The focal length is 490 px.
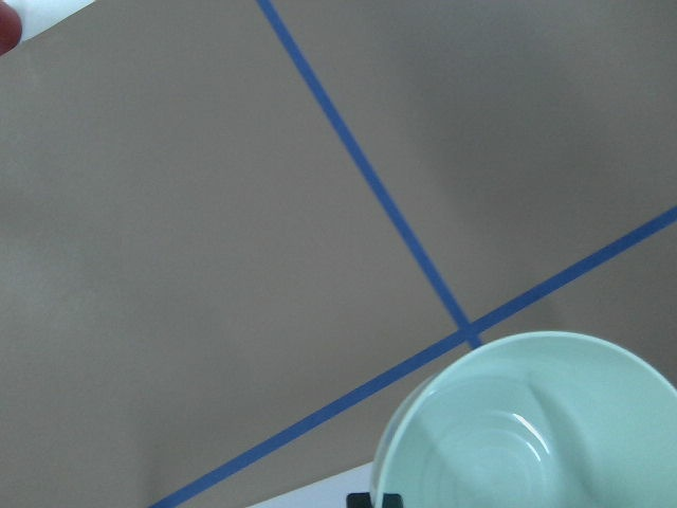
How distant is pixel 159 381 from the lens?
38.8 centimetres

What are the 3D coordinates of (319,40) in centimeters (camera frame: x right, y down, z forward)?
(-1.6, -17.8, 40.6)

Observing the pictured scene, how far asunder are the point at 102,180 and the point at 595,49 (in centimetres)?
41.3

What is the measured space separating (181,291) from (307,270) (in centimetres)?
10.3

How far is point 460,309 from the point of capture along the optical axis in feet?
1.237

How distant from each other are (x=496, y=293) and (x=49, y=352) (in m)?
0.359

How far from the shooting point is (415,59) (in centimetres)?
39.9

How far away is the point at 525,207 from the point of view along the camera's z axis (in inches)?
15.01

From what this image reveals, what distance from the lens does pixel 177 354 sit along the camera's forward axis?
0.389 m

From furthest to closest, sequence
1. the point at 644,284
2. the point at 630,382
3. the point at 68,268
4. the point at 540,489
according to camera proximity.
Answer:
the point at 68,268 → the point at 644,284 → the point at 540,489 → the point at 630,382

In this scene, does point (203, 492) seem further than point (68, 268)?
No

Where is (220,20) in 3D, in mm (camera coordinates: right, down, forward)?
(-100, -199, 414)

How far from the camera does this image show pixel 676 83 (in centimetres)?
38.3

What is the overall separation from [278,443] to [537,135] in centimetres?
31.3

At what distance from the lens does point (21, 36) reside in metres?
0.477

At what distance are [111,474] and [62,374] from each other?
8.9 cm

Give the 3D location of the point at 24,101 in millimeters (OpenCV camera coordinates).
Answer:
(-269, -133, 419)

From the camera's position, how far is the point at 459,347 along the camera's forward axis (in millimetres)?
375

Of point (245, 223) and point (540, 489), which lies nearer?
point (540, 489)

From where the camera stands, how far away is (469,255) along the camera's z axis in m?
0.381

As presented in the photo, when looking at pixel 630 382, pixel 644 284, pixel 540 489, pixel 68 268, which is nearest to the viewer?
pixel 630 382

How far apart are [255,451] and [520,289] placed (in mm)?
238
